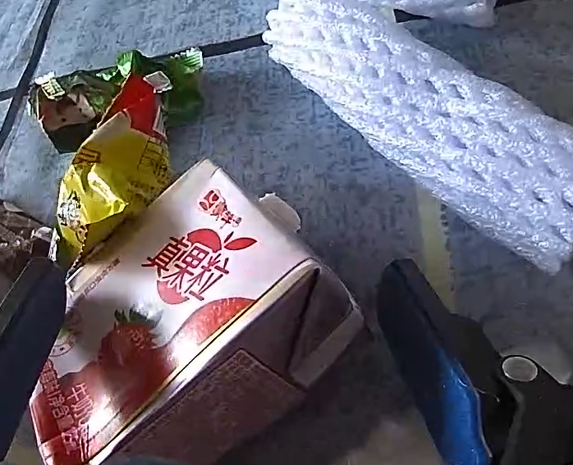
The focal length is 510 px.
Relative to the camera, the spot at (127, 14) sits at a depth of 8 inches.
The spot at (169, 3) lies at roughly 8 inches from the camera.
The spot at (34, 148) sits 7 inches from the camera.
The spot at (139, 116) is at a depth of 5 inches.
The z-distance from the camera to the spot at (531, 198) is 4 inches.
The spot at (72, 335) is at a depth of 4 inches.
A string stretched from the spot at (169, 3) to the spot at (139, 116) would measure 4 inches.
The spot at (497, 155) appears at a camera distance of 4 inches.
